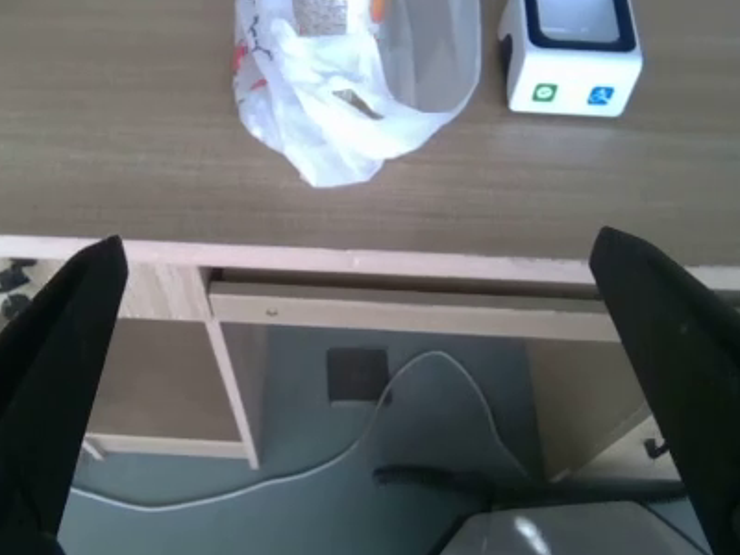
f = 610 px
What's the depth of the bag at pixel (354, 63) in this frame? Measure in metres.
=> 0.372 metres
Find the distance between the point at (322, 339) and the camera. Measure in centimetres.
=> 115.7 centimetres
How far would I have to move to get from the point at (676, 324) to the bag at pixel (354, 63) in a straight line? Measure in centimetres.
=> 30.3 centimetres
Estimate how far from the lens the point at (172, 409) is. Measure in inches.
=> 37.3 inches
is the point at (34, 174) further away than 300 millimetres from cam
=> yes
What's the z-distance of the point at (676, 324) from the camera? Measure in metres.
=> 0.108 metres
